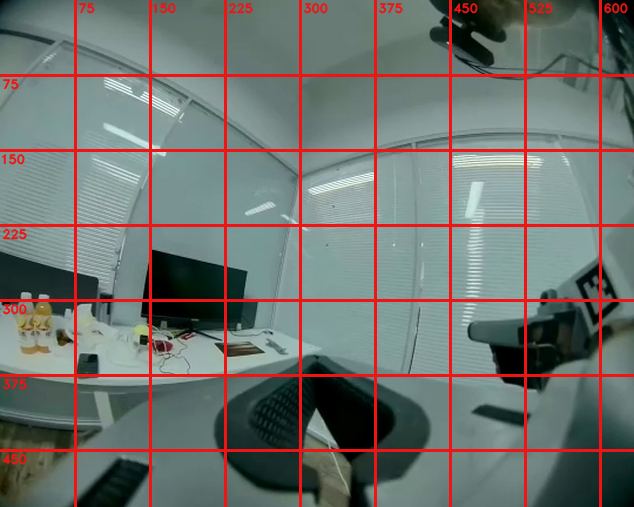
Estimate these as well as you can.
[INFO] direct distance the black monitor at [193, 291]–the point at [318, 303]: 35.5 inches
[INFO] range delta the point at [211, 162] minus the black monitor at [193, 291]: 10.6 inches
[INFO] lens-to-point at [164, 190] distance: 36.1 inches
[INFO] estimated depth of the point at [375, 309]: 43.8 inches
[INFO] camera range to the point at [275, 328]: 61.0 inches
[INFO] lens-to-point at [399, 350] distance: 37.2 inches
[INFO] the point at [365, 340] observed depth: 42.5 inches
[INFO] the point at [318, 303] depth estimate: 53.7 inches
